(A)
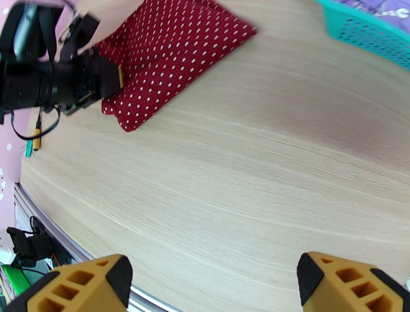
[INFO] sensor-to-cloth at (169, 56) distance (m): 0.277
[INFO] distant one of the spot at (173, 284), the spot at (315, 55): spot at (173, 284)
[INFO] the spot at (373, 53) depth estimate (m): 0.203
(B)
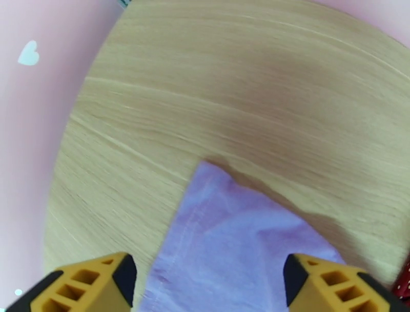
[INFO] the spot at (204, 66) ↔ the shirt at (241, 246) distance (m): 0.145
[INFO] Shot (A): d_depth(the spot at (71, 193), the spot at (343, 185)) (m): 0.137
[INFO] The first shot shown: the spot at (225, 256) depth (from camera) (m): 0.262
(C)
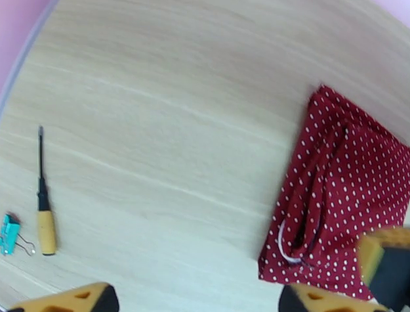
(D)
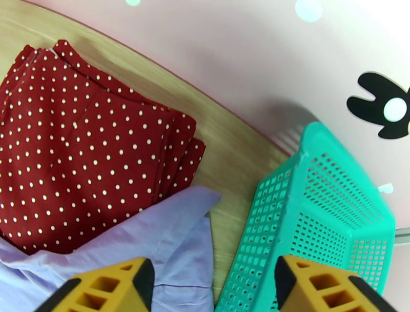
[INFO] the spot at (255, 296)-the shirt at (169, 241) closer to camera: spot at (255, 296)
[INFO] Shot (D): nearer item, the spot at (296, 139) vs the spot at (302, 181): spot at (302, 181)
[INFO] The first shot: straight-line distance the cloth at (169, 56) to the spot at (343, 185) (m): 0.287
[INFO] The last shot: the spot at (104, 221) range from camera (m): 0.154
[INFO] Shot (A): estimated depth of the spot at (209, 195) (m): 0.272
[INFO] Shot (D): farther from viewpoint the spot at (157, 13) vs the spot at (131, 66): spot at (131, 66)
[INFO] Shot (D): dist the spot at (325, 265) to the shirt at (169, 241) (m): 0.138
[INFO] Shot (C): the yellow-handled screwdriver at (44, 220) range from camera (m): 0.279
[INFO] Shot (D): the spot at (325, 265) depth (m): 0.072
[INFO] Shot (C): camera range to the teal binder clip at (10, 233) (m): 0.277
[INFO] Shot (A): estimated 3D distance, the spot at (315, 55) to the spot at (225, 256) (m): 0.293
